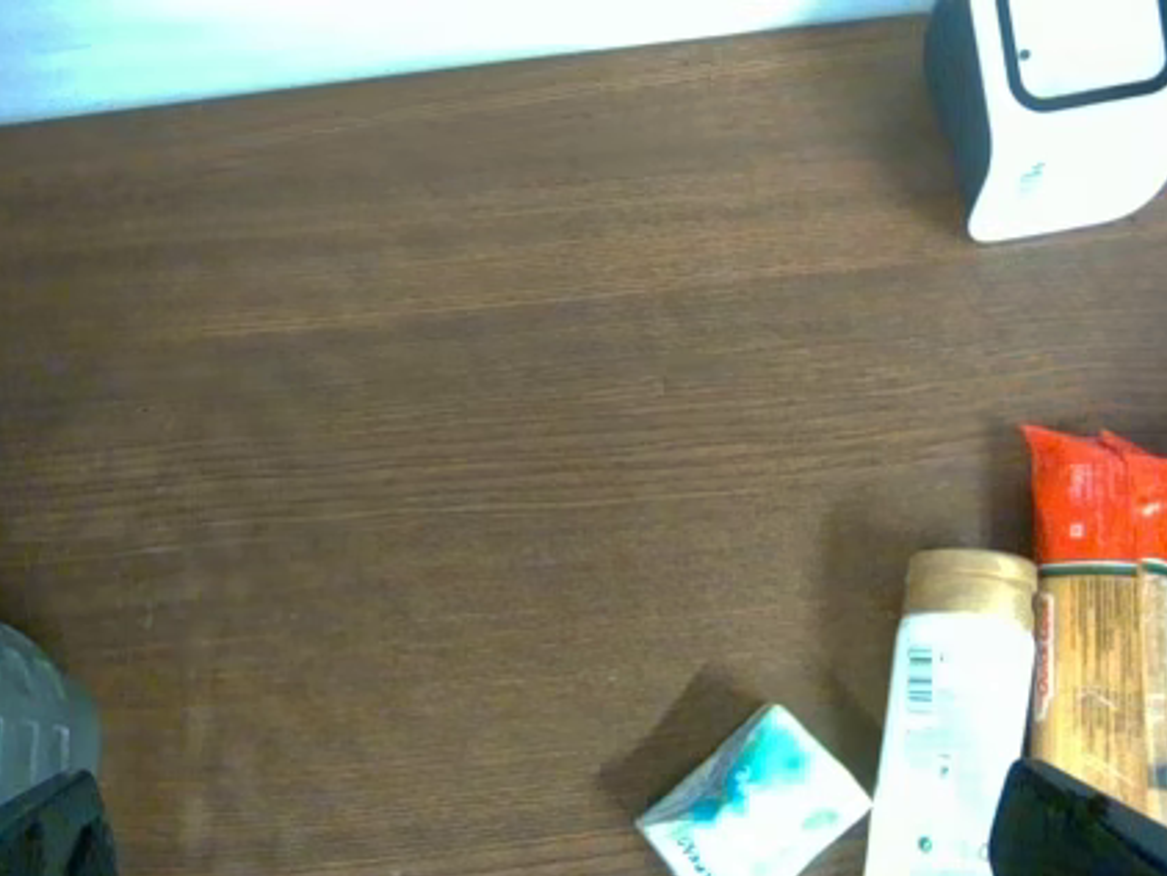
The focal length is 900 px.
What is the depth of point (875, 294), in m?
0.431
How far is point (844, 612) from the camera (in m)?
0.389
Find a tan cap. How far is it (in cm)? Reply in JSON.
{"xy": [977, 581], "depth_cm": 34.4}
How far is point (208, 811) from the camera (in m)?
0.381
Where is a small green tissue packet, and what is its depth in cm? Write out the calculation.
Pixel: (767, 802)
Edge pixels: (703, 765), (799, 872)
Span in the image = √((799 − 703)² + (872 − 765)²) = 144 px
Physical span ≈ 5.2 cm
Distance = focal length × physical span ÷ span in the image = 900 × 5.2 ÷ 144 = 32.5 cm
